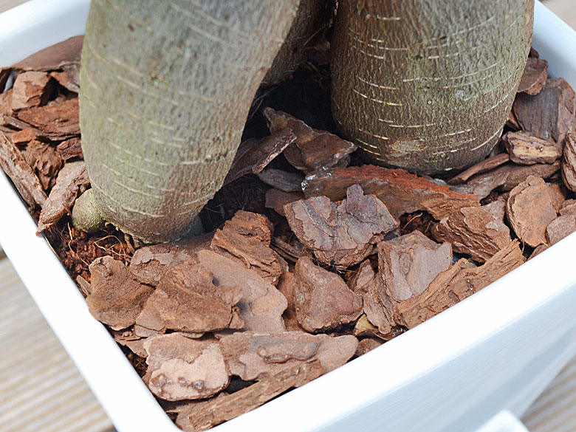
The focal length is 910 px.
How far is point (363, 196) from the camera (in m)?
0.35
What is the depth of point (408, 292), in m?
0.33
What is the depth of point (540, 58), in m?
0.39
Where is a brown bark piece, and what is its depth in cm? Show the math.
Position in the image: (390, 190)
Edges: (307, 178), (478, 203)
Span in pixels = √((478 - 307)² + (203 - 178)²) = 173 px
Physical span ≈ 6.7 cm
Distance = focal length × physical span / span in pixels = 910 × 6.7 / 173 = 35.2 cm
